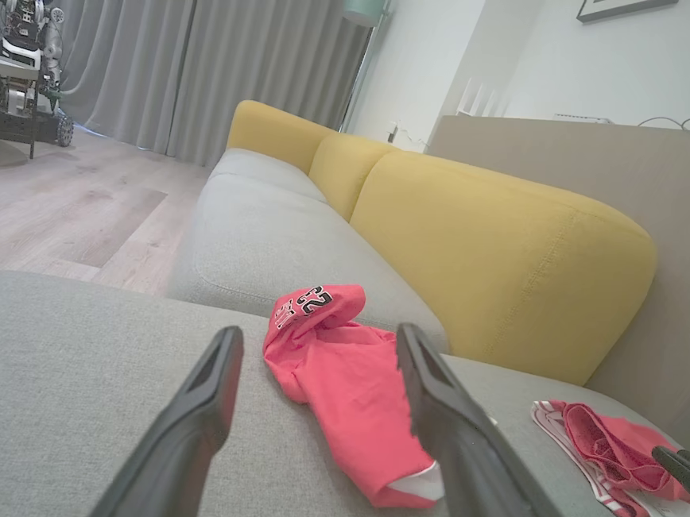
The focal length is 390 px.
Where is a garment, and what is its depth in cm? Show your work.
Location: (328, 354)
Endpoints: (290, 294), (436, 499)
Apparent span = √((436 − 290)² + (499 − 294)²) = 252 px
Real span ≈ 23.3 cm
Depth = focal length × real span ÷ apparent span = 390 × 23.3 ÷ 252 = 36.1 cm
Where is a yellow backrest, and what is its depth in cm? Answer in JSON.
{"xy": [526, 263], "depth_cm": 73.2}
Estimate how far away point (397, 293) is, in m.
0.87
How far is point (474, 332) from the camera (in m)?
0.81
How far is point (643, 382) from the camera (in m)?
0.76
